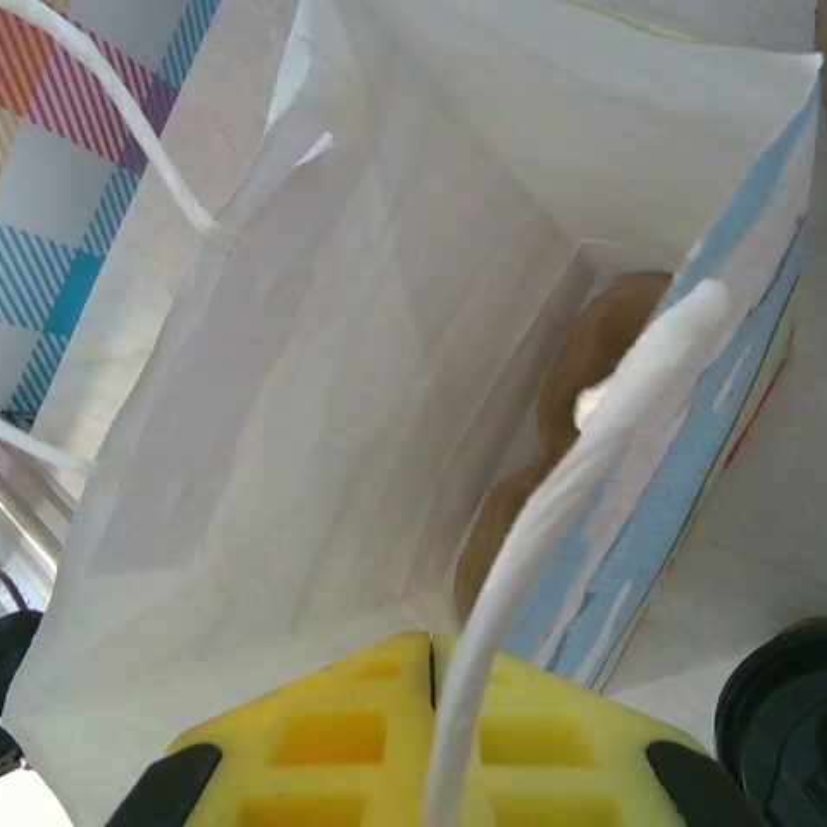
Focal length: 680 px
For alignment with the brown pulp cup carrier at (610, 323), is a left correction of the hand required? no
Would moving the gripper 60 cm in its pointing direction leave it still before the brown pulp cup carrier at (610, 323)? no
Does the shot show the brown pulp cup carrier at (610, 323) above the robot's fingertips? yes
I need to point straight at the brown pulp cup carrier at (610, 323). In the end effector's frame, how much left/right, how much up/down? right: 9.5 cm, then down: 3.9 cm
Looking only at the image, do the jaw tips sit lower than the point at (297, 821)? no
